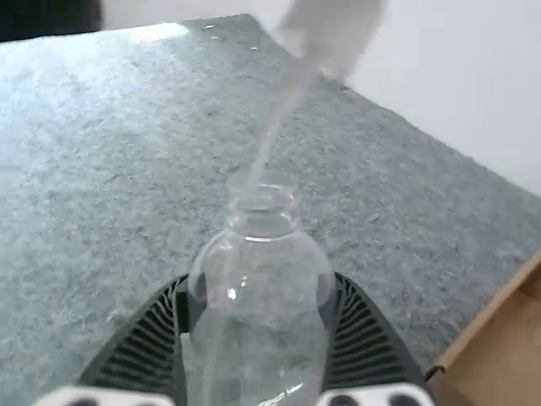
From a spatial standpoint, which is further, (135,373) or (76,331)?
(76,331)

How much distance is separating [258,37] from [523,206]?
0.428m

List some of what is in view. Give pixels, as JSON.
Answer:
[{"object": "clear bottle", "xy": [258, 292]}]

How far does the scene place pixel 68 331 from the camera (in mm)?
239

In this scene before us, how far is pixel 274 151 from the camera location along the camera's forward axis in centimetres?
39.9

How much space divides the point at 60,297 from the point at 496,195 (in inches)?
15.96

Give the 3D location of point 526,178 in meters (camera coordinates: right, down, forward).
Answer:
(0.266, -0.027, 0.411)

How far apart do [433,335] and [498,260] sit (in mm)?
113

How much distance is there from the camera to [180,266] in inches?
11.19

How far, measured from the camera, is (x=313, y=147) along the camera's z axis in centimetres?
41.2

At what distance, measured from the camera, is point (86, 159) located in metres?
0.351

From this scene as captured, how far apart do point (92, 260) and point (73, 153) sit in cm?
12.9

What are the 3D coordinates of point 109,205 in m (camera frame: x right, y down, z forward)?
(-0.140, 0.001, 0.317)

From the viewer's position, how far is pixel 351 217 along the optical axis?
1.134 ft

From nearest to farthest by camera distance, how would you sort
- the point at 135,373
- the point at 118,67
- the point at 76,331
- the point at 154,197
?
the point at 135,373 < the point at 76,331 < the point at 154,197 < the point at 118,67

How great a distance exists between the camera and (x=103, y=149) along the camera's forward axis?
0.364 meters

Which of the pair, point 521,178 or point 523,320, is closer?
point 523,320

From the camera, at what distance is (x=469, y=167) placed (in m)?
0.426
